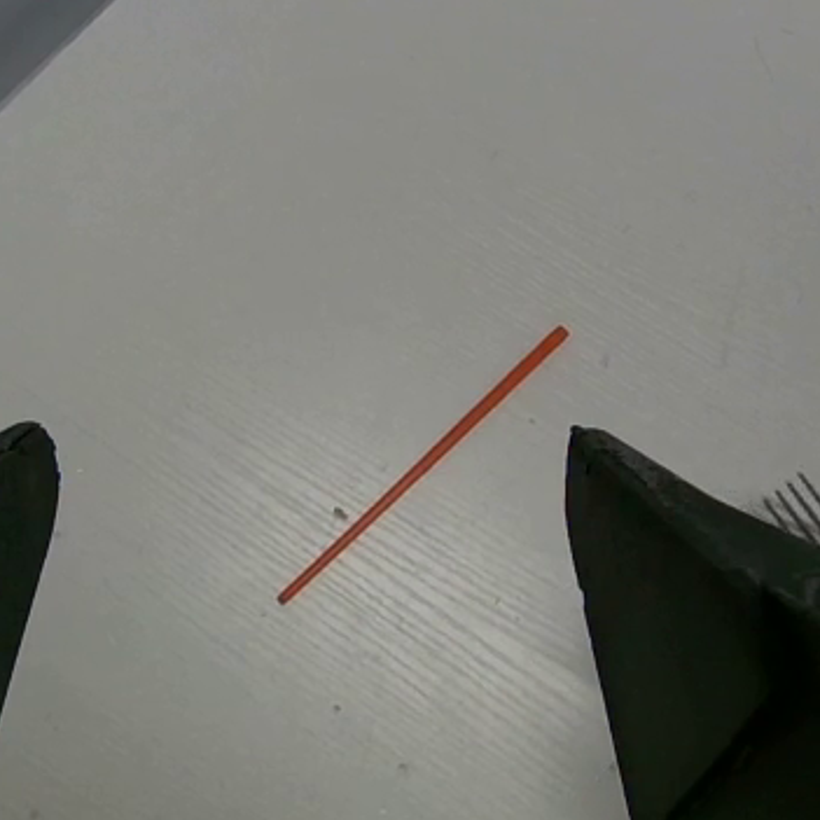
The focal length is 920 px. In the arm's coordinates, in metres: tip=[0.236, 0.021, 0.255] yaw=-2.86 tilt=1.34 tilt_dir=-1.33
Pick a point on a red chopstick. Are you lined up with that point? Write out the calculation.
Red chopstick: pixel (557, 335)
Going straight down, the gripper lands at: (221, 647)
Gap right in the picture ≈ 0.154 m
Gap up in the picture ≈ 0.149 m
Picture right, in the arm's axes = (cos(yaw), sin(yaw)) = (cos(-2.86), sin(-2.86)) = (-0.961, -0.278)
Picture up, in the arm's axes = (-sin(yaw), cos(yaw)) = (0.278, -0.961)
Move = gap right × picture right + gap up × picture up = 0.154 × (-0.961, -0.278) + 0.149 × (0.278, -0.961) = (-0.107, -0.186) m
New position = tip + move = (0.236, 0.021) + (-0.107, -0.186) = (0.129, -0.165) m
Length of the move = √((-0.107)² + (-0.186)²) = 0.215 m
Lined up (within 0.02 m)? 0.215 ≥ 0.02, so no
